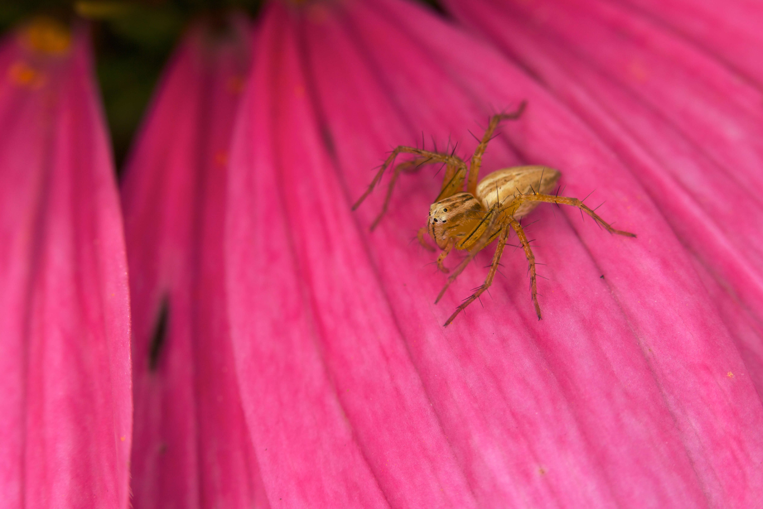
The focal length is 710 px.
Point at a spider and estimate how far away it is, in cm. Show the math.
Position in the image: (481, 207)
Edge pixels: (364, 193), (634, 234)
Apparent size = sqrt((634 - 364)^2 + (234 - 193)^2) = 273 px
Actual size ≈ 1.2 cm
Distance from the camera = focal length * actual size / apparent size = 710 * 1.2 / 273 = 3.1 cm
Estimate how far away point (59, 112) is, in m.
0.032
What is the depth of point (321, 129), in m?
0.030
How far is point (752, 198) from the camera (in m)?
0.027
